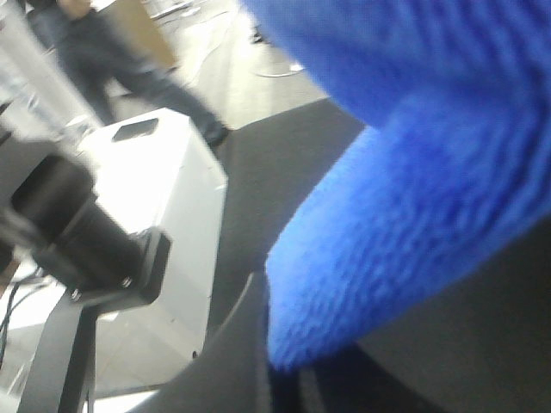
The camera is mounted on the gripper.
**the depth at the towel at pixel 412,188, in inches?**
Approximately 2.7 in

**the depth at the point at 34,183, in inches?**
Approximately 15.6 in

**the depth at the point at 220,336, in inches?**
Approximately 3.3 in

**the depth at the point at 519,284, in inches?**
Approximately 14.6 in

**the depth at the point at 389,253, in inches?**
Approximately 2.7 in

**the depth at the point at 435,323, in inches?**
Approximately 14.8 in

